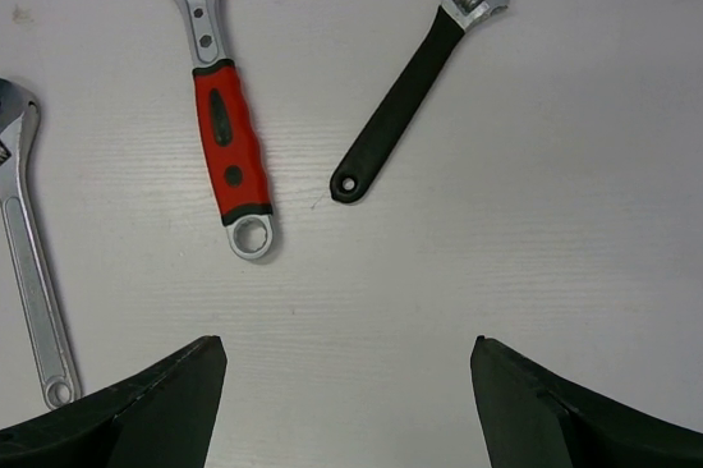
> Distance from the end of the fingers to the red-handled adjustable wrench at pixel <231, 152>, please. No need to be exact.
about 21cm
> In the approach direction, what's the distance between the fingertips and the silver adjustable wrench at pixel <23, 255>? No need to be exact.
about 16cm
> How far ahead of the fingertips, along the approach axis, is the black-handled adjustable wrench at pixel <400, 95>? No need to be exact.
about 21cm
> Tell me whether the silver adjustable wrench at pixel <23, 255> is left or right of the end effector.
left
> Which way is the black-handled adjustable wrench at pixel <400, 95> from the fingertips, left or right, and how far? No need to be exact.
right by 3cm
